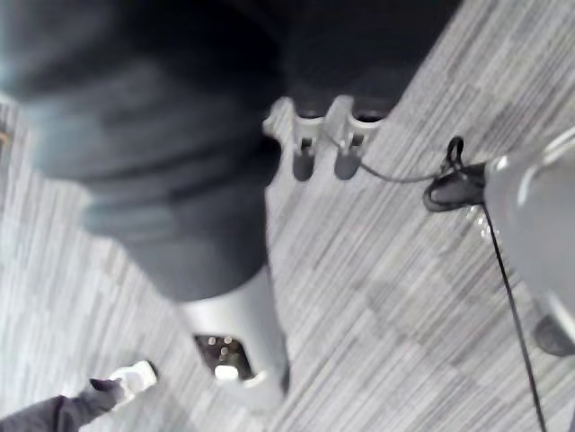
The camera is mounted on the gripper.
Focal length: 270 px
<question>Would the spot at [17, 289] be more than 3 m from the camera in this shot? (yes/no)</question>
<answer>no</answer>
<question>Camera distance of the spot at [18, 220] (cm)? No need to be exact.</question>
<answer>Close to 126 cm.</answer>
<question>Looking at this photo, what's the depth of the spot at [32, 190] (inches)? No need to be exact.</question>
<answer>47 in from the camera.</answer>
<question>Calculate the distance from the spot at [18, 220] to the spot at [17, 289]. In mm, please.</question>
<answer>That's roughly 347 mm.</answer>
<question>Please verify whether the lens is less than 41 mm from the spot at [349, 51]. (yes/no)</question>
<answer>no</answer>
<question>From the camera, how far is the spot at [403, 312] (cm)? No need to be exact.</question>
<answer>Estimated at 60 cm.</answer>
